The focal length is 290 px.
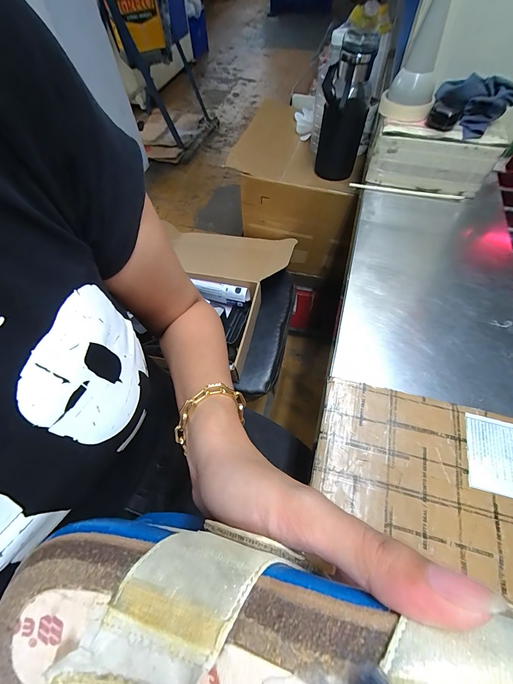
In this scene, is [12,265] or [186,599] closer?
[186,599]

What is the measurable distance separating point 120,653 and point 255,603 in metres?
0.051

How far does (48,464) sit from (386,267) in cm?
45.6

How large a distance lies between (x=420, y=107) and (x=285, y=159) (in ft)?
1.154

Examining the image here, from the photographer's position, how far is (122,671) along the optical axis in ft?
0.326

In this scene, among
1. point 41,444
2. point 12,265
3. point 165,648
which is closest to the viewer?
point 165,648

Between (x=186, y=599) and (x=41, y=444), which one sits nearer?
(x=186, y=599)

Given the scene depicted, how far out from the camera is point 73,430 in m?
0.179

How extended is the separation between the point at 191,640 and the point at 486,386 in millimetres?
382

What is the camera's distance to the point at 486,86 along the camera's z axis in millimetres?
464

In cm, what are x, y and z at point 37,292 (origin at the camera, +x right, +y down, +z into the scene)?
(-11.1, -2.5, 14.9)

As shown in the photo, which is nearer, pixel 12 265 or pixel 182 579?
pixel 182 579

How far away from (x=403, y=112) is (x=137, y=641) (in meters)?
0.674

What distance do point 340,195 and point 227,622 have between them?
76.2 centimetres

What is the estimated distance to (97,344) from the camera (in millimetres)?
181

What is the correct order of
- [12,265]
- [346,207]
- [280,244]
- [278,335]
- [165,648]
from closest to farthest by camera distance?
[165,648]
[12,265]
[278,335]
[346,207]
[280,244]

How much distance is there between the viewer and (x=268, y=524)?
0.391ft

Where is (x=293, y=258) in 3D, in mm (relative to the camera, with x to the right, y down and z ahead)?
(112, -253, 891)

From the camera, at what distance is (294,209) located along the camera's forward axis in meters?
0.757

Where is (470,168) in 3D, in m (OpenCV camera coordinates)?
(0.358, -0.289, 0.491)

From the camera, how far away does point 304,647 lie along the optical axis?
0.085 meters

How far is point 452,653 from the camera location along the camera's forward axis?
7.5 cm

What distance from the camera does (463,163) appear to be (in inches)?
19.25
